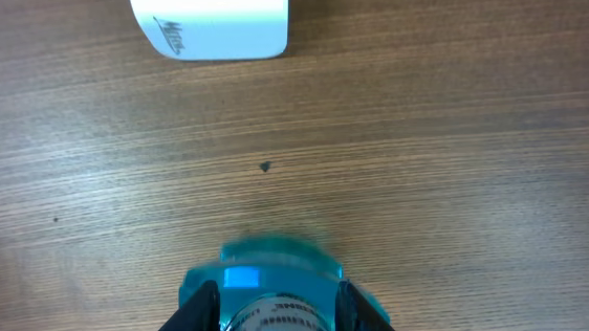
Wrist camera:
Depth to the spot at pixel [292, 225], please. 24.7 centimeters from the camera.
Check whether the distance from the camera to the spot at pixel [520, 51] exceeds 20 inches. No
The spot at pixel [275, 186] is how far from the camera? It's 24.8 centimeters away.
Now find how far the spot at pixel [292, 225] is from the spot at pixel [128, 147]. Around 13.4 centimeters, point to point.
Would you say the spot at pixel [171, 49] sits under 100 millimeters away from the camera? No
